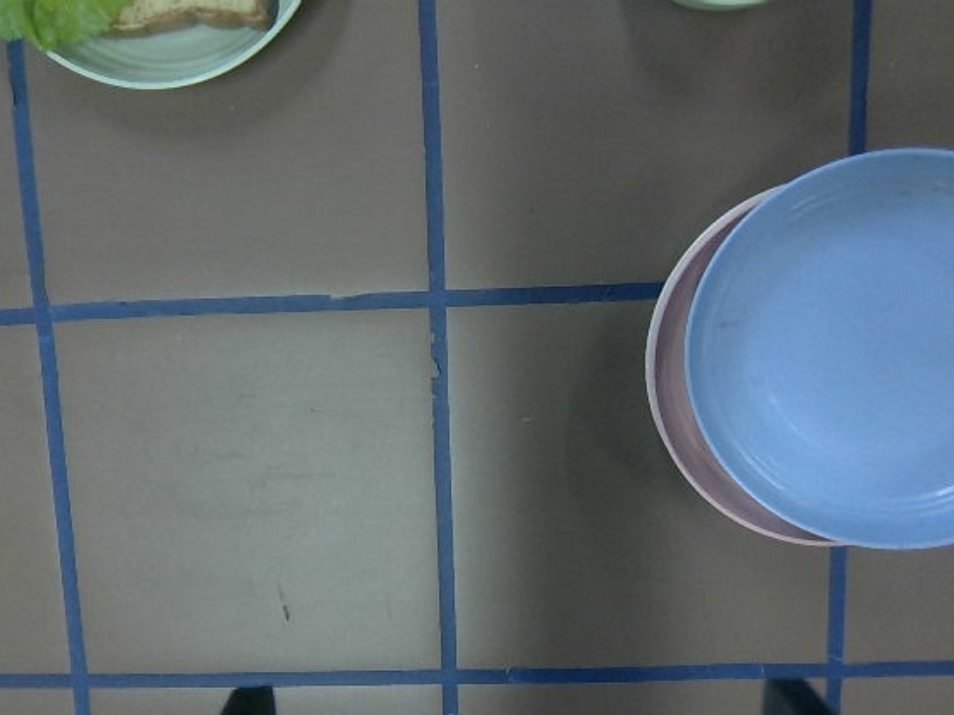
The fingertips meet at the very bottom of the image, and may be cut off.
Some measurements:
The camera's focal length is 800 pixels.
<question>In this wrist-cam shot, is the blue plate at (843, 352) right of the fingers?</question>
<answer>yes</answer>
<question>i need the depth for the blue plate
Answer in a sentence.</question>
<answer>The z-distance from the camera to the blue plate is 42.8 cm.</answer>
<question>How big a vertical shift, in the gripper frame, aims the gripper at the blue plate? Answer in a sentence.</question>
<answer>In the wrist camera image, the vertical offset of the blue plate from the gripper's pointing line is 6.0 cm up.</answer>
